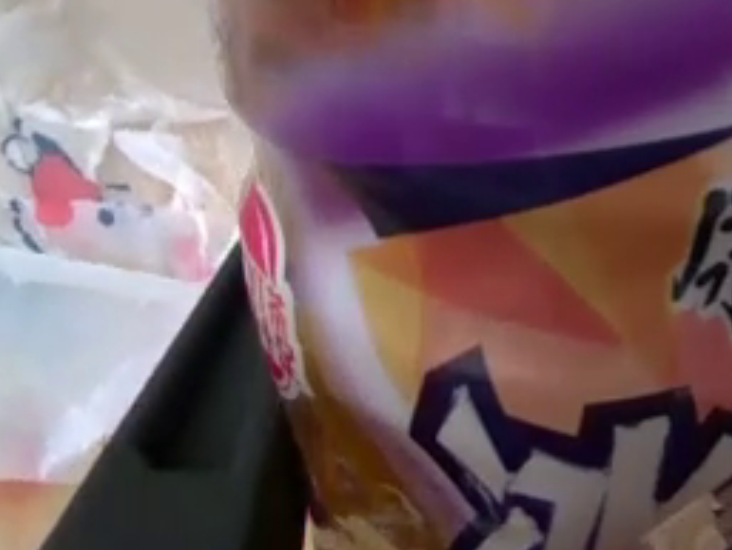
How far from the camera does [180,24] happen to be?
39.8 centimetres

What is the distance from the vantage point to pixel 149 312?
285 millimetres

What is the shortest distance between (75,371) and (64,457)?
0.022m

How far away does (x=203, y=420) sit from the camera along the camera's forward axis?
8.9 centimetres

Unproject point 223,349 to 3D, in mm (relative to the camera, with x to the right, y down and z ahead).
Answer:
(-14, 7, 96)

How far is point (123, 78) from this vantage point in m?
0.397

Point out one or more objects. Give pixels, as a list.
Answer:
- bottle (636, 200)

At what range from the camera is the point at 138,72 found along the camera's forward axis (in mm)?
401

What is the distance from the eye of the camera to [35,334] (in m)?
0.258

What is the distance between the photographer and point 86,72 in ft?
1.252

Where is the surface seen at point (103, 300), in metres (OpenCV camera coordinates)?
(-0.075, 0.007, 0.280)

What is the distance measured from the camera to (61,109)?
1.183 feet
